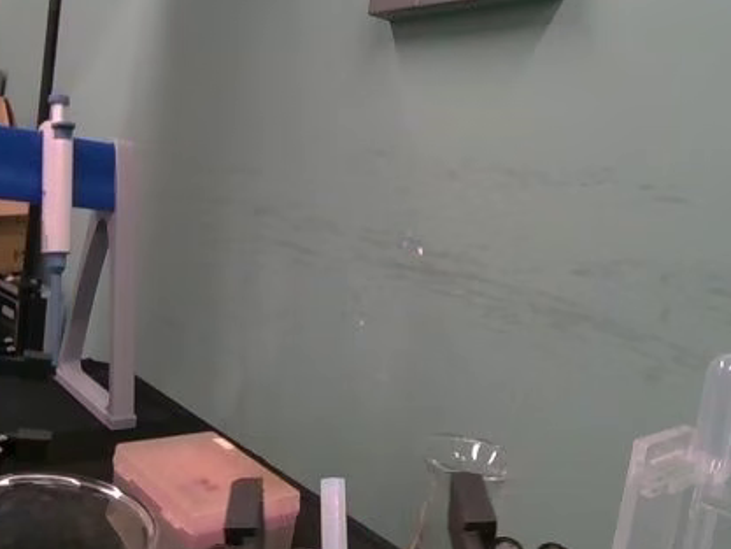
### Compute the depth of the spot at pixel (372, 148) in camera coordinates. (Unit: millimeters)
927 mm.

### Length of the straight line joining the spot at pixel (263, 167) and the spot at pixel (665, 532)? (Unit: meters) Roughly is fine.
0.93 m.

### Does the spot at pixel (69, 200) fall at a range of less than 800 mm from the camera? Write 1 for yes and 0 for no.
1

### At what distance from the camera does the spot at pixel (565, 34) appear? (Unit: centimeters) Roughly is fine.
73 cm.

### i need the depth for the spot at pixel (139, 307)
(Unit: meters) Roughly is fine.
1.41 m.

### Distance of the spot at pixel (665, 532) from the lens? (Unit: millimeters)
245 mm.

